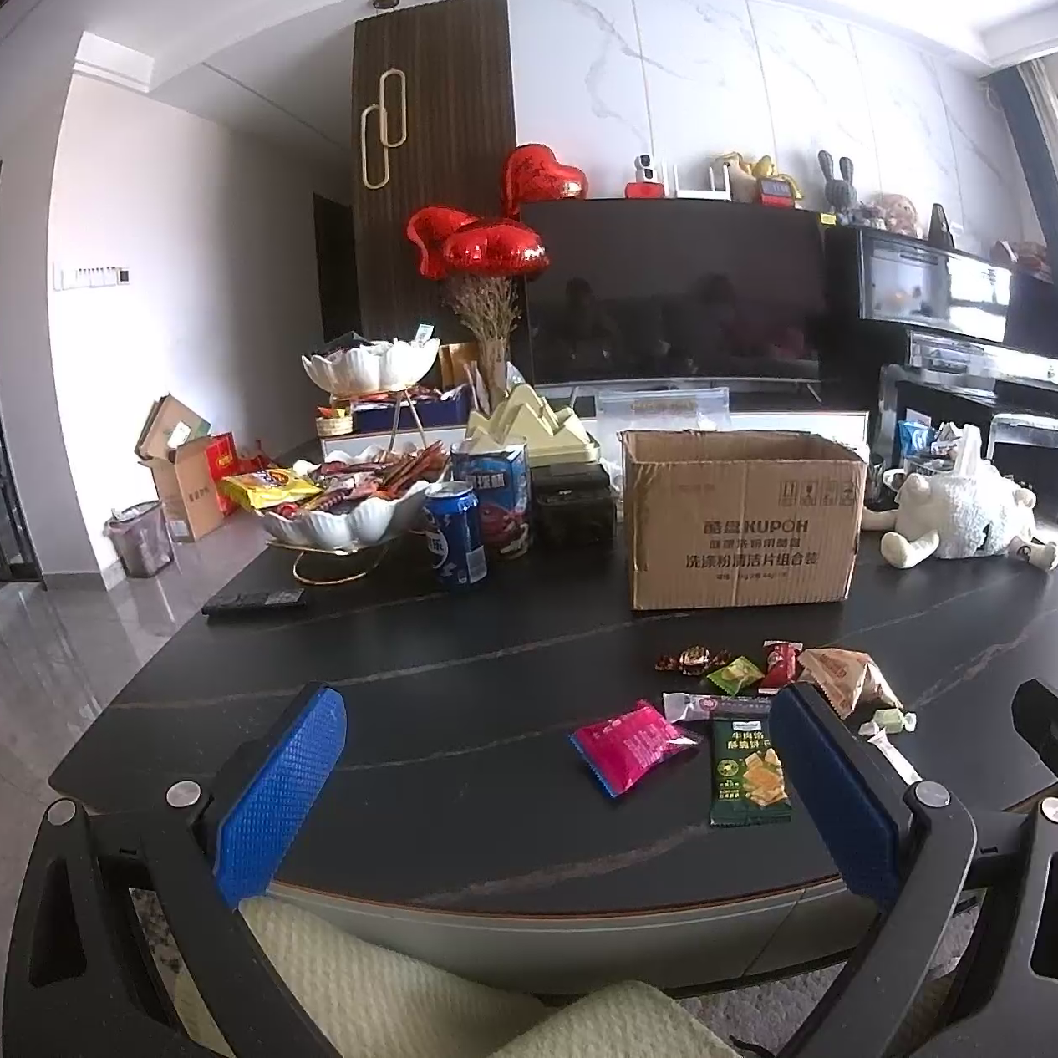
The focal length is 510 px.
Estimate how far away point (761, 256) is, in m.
1.63
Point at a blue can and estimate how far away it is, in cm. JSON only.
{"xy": [456, 536], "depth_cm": 54.6}
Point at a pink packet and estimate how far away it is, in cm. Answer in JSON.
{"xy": [631, 744], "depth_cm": 32.2}
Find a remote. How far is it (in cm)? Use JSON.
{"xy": [255, 599], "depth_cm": 55.2}
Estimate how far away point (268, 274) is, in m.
2.71
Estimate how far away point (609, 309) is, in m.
1.76
